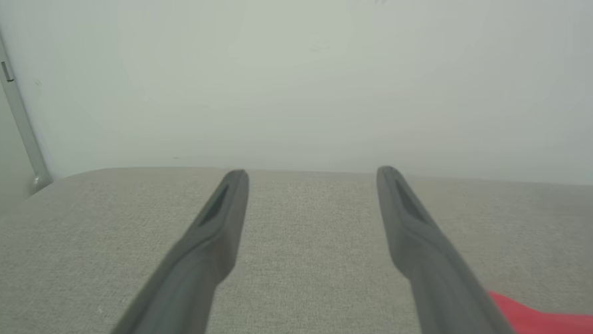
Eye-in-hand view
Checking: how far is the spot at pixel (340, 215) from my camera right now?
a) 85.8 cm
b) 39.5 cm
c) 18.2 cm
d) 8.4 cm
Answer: b)
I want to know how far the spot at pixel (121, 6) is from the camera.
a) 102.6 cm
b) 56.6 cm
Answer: b)
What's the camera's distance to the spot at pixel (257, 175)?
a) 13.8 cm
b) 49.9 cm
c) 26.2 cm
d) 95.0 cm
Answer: b)
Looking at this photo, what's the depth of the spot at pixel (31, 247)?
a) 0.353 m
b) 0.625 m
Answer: a)
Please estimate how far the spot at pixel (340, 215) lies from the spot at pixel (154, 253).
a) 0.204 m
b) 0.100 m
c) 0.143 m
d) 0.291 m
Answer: a)
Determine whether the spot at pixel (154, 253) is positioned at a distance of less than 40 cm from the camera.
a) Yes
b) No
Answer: a)
